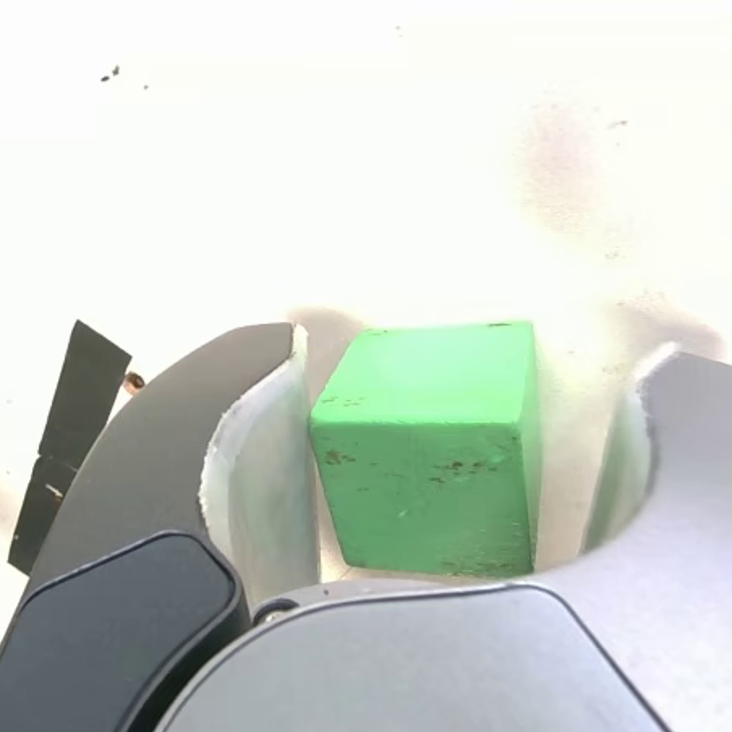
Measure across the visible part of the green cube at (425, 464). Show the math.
Actual size: about 5.3 cm
Edges: (425, 329), (425, 572)
Apparent size = 572 - 329 = 243 px
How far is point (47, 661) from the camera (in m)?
0.06
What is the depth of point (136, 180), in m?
0.15
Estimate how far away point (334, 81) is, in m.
0.13
